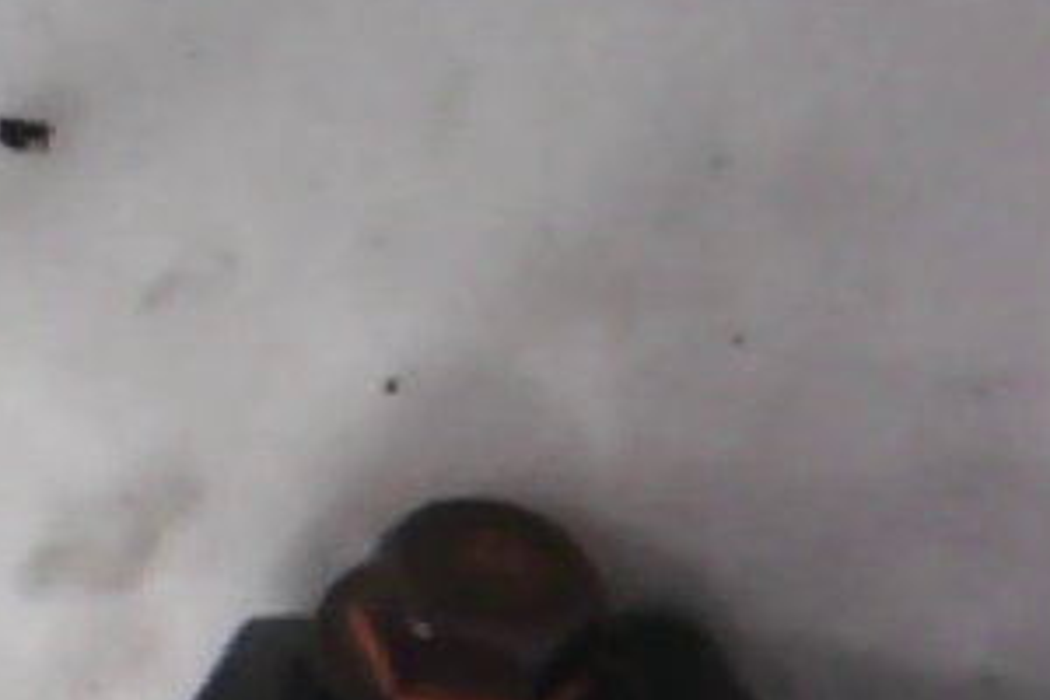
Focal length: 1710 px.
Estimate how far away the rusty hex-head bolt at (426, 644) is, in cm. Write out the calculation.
Real span ≈ 1.8 cm
Edges: (320, 644), (596, 644)
Span in the image = 596 − 320 = 276 px
Distance = focal length × real span / span in the image = 1710 × 1.8 / 276 = 11.2 cm
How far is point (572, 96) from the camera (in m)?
0.11
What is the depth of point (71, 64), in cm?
11.4
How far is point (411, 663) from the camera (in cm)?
10.7
